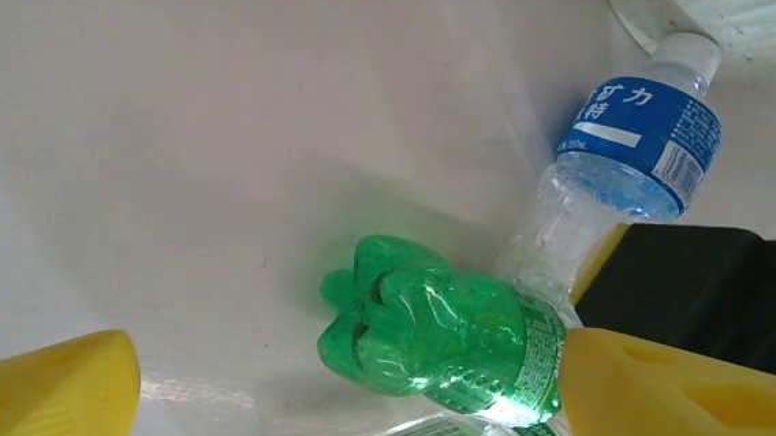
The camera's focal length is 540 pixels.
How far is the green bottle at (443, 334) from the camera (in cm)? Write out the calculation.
Physical size ≈ 4.8 cm
Endpoints: (428, 396), (459, 274)
Size in pixels = √((459 - 428)² + (396 - 274)²) = 126 px
Depth = focal length × physical size / size in pixels = 540 × 4.8 / 126 = 20.6 cm
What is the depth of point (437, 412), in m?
0.260
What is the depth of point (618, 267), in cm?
17.7
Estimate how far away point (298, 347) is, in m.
0.243
